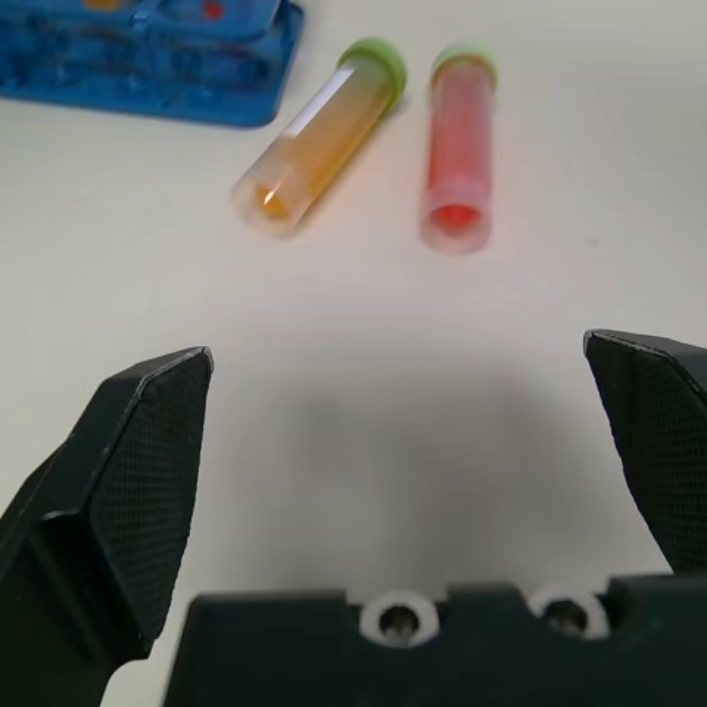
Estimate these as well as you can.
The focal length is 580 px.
Input: Looking at the picture, what's the actual width of the yellow tube at (321, 137), in cm? A rough figure will do.
Output: 3 cm
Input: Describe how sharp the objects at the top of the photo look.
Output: They look soft and somewhat blurred.
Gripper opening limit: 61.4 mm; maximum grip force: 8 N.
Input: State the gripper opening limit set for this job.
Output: The gripper opening limit is 61.4 mm.
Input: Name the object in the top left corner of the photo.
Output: A blue plastic rack or tray
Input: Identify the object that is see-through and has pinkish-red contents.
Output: A capped plastic tube
